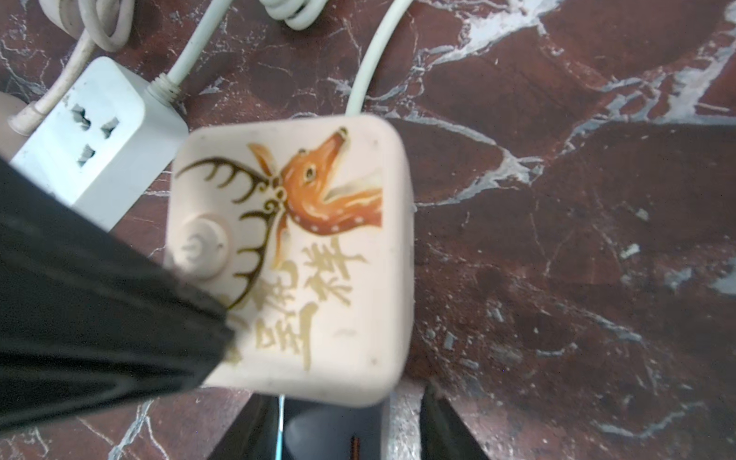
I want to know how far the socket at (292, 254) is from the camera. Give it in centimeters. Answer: 6.4 centimetres
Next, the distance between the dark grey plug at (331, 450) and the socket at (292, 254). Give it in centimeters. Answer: 5.6 centimetres
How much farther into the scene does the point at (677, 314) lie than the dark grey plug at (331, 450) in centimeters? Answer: 4.9 centimetres
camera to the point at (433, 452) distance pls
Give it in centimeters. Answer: 8.4 centimetres
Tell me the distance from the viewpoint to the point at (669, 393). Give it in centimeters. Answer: 13.3 centimetres
